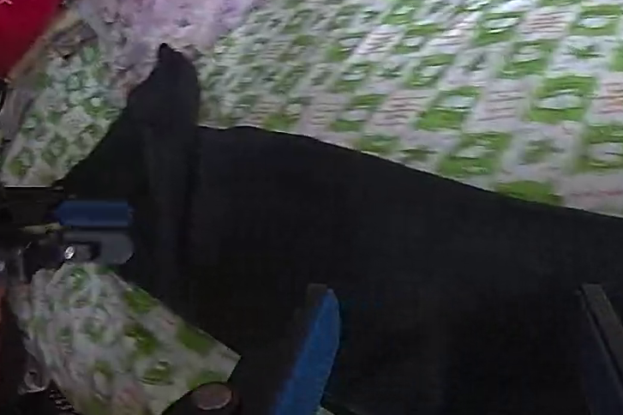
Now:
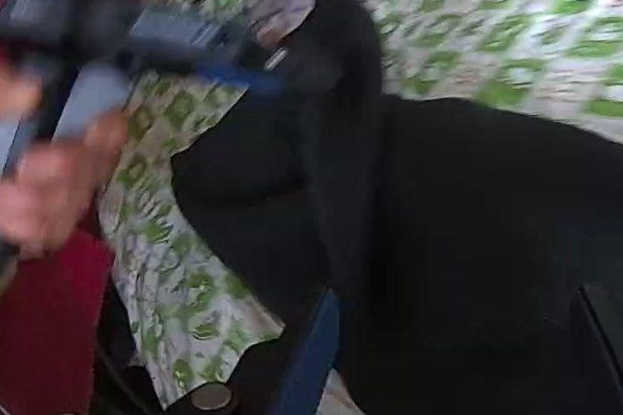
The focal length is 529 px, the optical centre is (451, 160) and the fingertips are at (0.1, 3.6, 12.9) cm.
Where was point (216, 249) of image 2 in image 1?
[112, 267]
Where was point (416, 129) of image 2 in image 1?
[215, 147]
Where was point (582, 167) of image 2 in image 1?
[310, 167]
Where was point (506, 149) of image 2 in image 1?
[265, 155]
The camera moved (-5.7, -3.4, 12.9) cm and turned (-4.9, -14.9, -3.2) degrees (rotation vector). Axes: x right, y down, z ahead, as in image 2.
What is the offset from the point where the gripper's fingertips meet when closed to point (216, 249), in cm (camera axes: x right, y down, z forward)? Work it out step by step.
In image 1: (112, 267)
Lens distortion: too large to triangulate
Depth ≈ 31.3 cm
Right of the camera ≈ -15.1 cm
Down from the camera ≈ 5.8 cm
From the fingertips = (right, down, depth) - fingertips = (-15.1, 5.8, 31.3) - (0.1, 3.6, 12.9) = (-15.2, 2.2, 18.4) cm
Would closing now pinch that exact spot? no
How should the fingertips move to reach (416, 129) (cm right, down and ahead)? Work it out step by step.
In image 1: (215, 147)
Lens distortion: too large to triangulate
Depth ≈ 27.0 cm
Right of the camera = (x - centre x) × depth / focal length = (416 - 451) × 27.0 / 529 = -1.8 cm
Down from the camera = (y - centre y) × depth / focal length = (129 - 160) × 27.0 / 529 = -1.6 cm
From the fingertips = (right, down, depth) - fingertips = (-1.8, -1.6, 27.0) - (0.1, 3.6, 12.9) = (-1.9, -5.2, 14.1) cm
Would closing now pinch that exact spot? no
